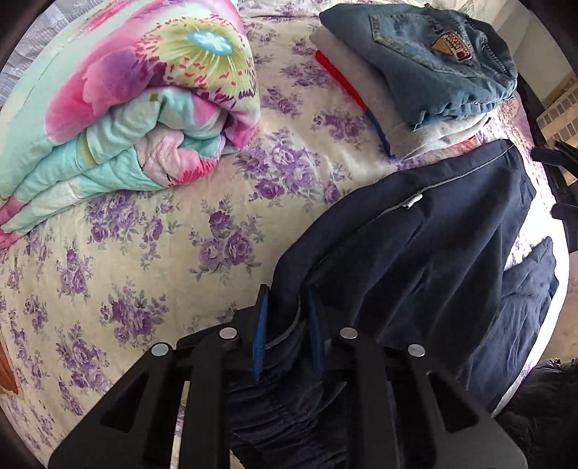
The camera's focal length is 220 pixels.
Q: Where in the image do you see a flowered bed, and how far from the camera (in mm)?
A: (144, 259), 163 mm
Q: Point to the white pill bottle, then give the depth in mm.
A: no white pill bottle visible
